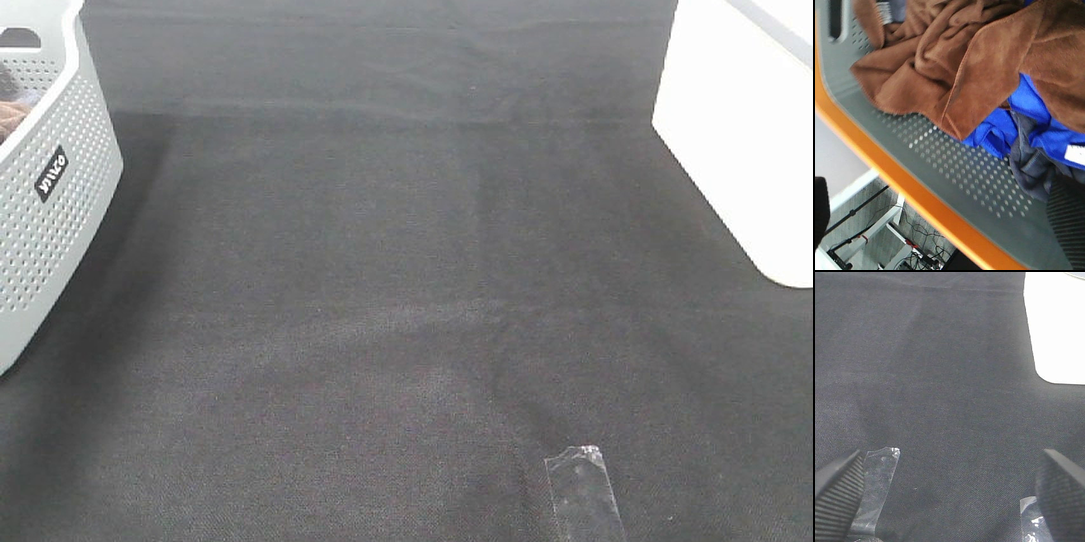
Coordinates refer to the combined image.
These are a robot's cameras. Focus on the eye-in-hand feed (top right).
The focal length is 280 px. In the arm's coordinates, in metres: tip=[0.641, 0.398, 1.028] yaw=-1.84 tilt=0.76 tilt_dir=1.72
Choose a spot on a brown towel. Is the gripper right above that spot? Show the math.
Brown towel: pixel (985, 61)
Where the gripper would land: (1084, 59)
Offset right in the picture ≈ -0.089 m
Offset up in the picture ≈ -0.027 m
Picture right, in the arm's axes = (cos(yaw), sin(yaw)) = (cos(-1.84), sin(-1.84)) = (-0.266, -0.964)
Picture up, in the arm's axes = (-sin(yaw), cos(yaw)) = (0.964, -0.266)
Move = offset right × picture right + offset up × picture up = -0.089 × (-0.266, -0.964) + (-0.027) × (0.964, -0.266) = (-0.002, 0.093) m
New position = tip + move = (0.641, 0.398) + (-0.002, 0.093) = (0.639, 0.491) m
Distance to move = √((-0.002)² + 0.093²) = 0.093 m
Lined up (within 0.02 m)? 0.093 ≥ 0.02, so no
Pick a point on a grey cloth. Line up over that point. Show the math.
Grey cloth: pixel (1029, 163)
Where the gripper would land: (1084, 59)
Offset right in the picture ≈ -0.020 m
Offset up in the picture ≈ -0.150 m
Picture right, in the arm's axes = (cos(yaw), sin(yaw)) = (cos(-1.84), sin(-1.84)) = (-0.266, -0.964)
Picture up, in the arm's axes = (-sin(yaw), cos(yaw)) = (0.964, -0.266)
Move = offset right × picture right + offset up × picture up = -0.020 × (-0.266, -0.964) + (-0.150) × (0.964, -0.266) = (-0.139, 0.059) m
New position = tip + move = (0.641, 0.398) + (-0.139, 0.059) = (0.502, 0.457) m
Distance to move = √((-0.139)² + 0.059²) = 0.151 m
Lined up before moving (within 0.02 m)? 0.151 ≥ 0.02, so no
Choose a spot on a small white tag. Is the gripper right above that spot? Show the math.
Small white tag: pixel (1080, 155)
Where the gripper would land: (1084, 59)
Offset right in the picture ≈ 0.028 m
Offset up in the picture ≈ -0.101 m
Picture right, in the arm's axes = (cos(yaw), sin(yaw)) = (cos(-1.84), sin(-1.84)) = (-0.266, -0.964)
Picture up, in the arm's axes = (-sin(yaw), cos(yaw)) = (0.964, -0.266)
Move = offset right × picture right + offset up × picture up = 0.028 × (-0.266, -0.964) + (-0.101) × (0.964, -0.266) = (-0.105, 0.000) m
New position = tip + move = (0.641, 0.398) + (-0.105, 0.000) = (0.536, 0.398) m
Distance to move = √((-0.105)² + 0.000²) = 0.105 m
Lined up (within 0.02 m)? 0.105 ≥ 0.02, so no
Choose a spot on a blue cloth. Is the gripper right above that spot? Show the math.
Blue cloth: pixel (1029, 112)
Where the gripper would land: (1084, 59)
Offset right in the picture ≈ -0.040 m
Offset up in the picture ≈ -0.086 m
Picture right, in the arm's axes = (cos(yaw), sin(yaw)) = (cos(-1.84), sin(-1.84)) = (-0.266, -0.964)
Picture up, in the arm's axes = (-sin(yaw), cos(yaw)) = (0.964, -0.266)
Move = offset right × picture right + offset up × picture up = -0.040 × (-0.266, -0.964) + (-0.086) × (0.964, -0.266) = (-0.072, 0.061) m
New position = tip + move = (0.641, 0.398) + (-0.072, 0.061) = (0.569, 0.459) m
Distance to move = √((-0.072)² + 0.061²) = 0.094 m
Lined up (within 0.02 m)? 0.094 ≥ 0.02, so no
